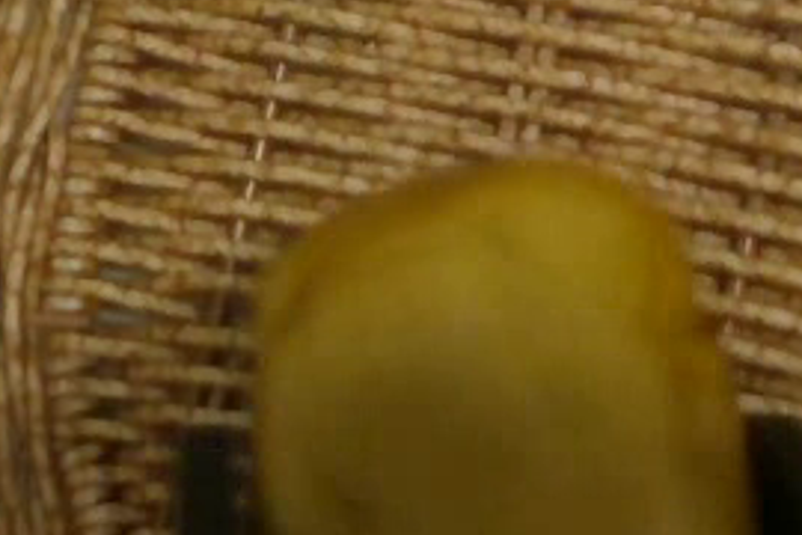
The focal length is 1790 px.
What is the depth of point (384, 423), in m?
0.17
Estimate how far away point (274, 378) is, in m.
0.18
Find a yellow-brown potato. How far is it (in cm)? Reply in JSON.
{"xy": [500, 429], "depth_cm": 17.1}
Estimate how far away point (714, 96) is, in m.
0.22
